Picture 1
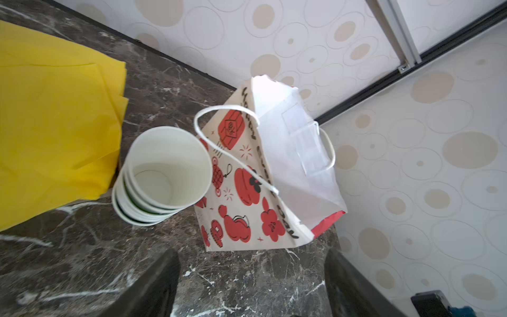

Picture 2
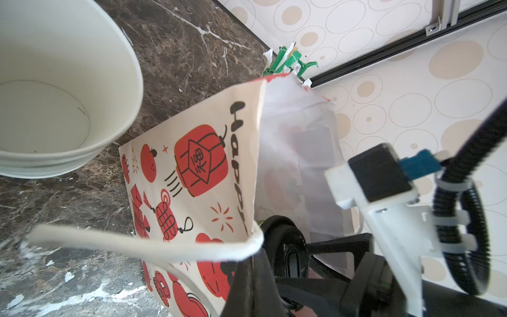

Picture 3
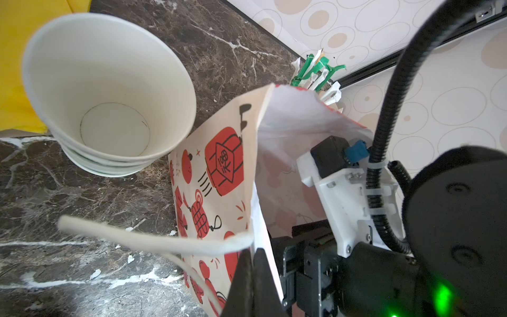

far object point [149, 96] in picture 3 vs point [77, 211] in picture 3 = point [77, 211] in picture 3
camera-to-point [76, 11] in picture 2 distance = 99 mm
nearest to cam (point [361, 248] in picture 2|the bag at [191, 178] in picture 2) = the bag at [191, 178] in picture 2
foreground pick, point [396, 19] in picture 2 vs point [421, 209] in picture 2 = point [421, 209] in picture 2
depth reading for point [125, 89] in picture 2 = 118 mm
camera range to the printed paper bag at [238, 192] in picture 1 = 276 mm
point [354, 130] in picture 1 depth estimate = 787 mm
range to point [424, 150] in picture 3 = 563 mm
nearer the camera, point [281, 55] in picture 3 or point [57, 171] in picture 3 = point [57, 171] in picture 3
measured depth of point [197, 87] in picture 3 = 359 mm
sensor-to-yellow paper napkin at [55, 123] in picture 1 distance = 252 mm
